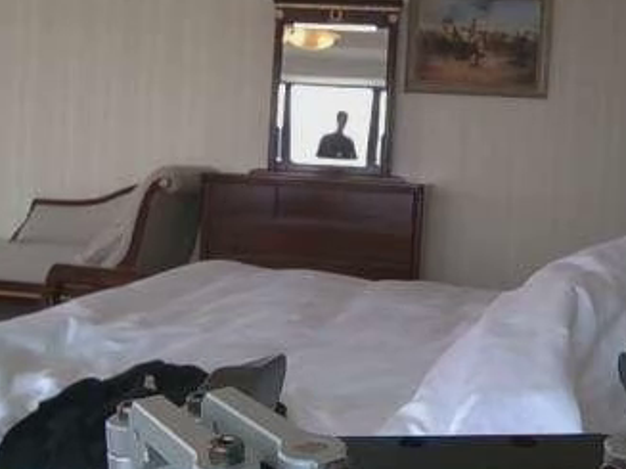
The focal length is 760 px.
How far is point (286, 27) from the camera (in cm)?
421.5
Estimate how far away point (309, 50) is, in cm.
421.3
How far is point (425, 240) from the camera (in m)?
4.233
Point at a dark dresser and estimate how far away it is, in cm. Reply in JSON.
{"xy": [347, 224], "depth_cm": 379.5}
